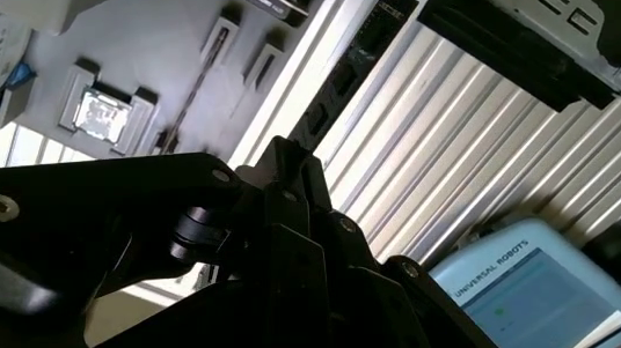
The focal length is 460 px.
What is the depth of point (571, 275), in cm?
41.7
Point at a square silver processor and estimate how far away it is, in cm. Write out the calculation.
Pixel: (102, 116)
Opposite edges: (78, 106), (125, 126)
Apparent size = √((125 - 78)² + (126 - 106)²) = 51 px
True size ≈ 3.7 cm
Distance = focal length · true size / apparent size = 460 · 3.7 / 51 = 33.4 cm
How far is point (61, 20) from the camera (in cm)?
19.5
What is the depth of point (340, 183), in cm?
40.0
